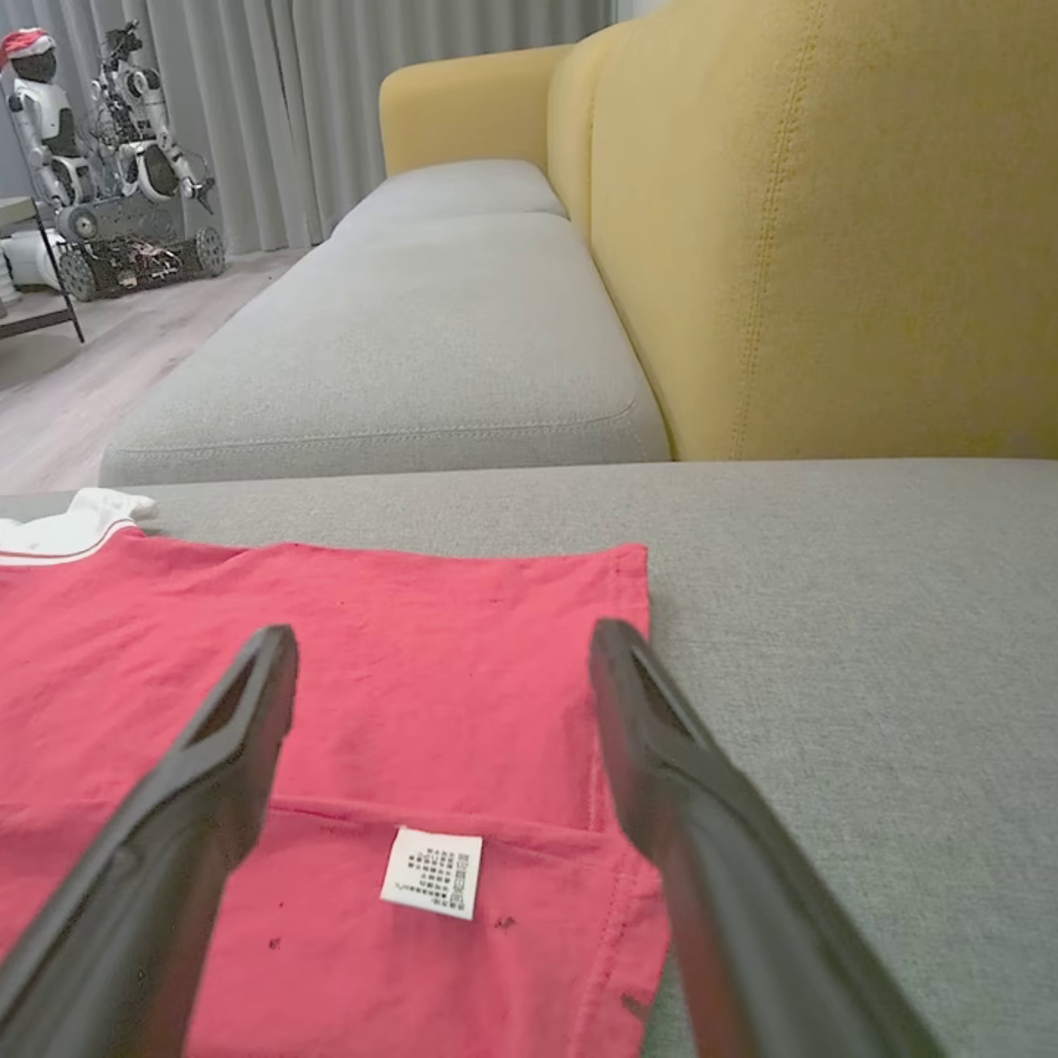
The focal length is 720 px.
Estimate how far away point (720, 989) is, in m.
0.064
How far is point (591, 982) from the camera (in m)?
0.192
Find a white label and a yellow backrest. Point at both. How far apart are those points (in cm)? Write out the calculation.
White label: at (428, 883), depth: about 20.8 cm
Yellow backrest: at (892, 171), depth: about 45.9 cm
Offset across the image: about 46.6 cm
Depth offset = 45.9 - 20.8 = 25.1 cm
Total distance = sqrt(offset across the image^2 + depth offset^2) = sqrt(46.6^2 + 25.1^2) = 52.9 cm
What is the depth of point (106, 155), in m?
3.166
